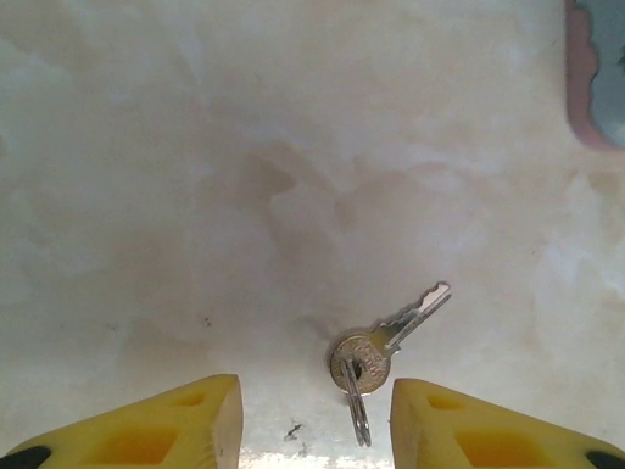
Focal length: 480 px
Could you check if the tabletop at 115,173 is closer to the camera than 20 cm?
1) Yes 2) No
=> 1
At what distance from the camera does the key at 392,329 appear?
1) 26 cm 2) 52 cm 3) 13 cm
=> 3
Give me the direct distance from the key at 392,329 to the tabletop at 115,173.
1) 12 cm 2) 18 cm 3) 8 cm
=> 3
Tell me how far into the scene the spot at 397,212 sits, measured from the camera.
1) 20 cm 2) 32 cm 3) 8 cm 4) 13 cm
=> 4
How far is the spot at 212,350 from where the picture was taken?
1) 12 cm 2) 25 cm 3) 6 cm
=> 1
